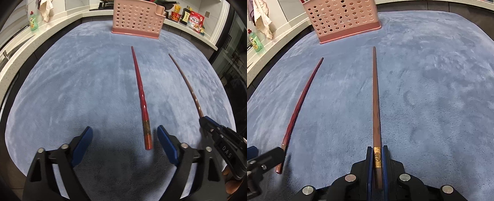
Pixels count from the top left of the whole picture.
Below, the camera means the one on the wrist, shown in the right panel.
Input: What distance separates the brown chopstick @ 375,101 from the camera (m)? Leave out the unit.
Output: 0.165
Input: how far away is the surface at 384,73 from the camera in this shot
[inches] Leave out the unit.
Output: 7.8
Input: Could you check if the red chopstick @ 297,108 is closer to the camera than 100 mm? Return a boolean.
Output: False
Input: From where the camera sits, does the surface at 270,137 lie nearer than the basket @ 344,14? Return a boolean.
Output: True
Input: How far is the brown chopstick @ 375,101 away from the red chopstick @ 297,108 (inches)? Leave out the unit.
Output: 4.8
